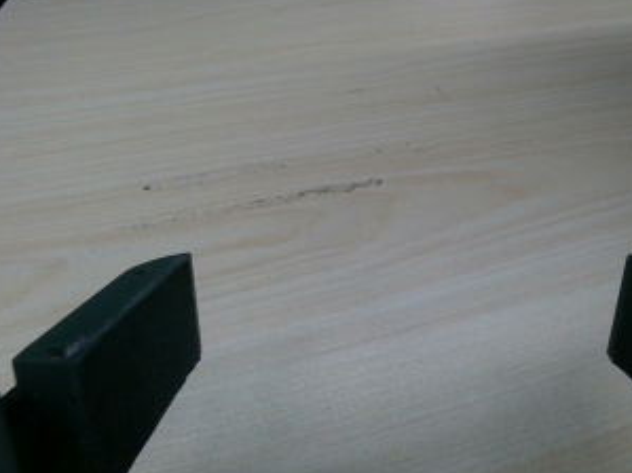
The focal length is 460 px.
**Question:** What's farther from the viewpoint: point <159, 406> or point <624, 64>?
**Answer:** Point <624, 64>.

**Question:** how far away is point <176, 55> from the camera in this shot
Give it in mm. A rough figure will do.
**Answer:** 310 mm.

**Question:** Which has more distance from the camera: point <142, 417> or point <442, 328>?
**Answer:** Point <442, 328>.

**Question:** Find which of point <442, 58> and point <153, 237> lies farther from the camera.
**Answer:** Point <442, 58>.

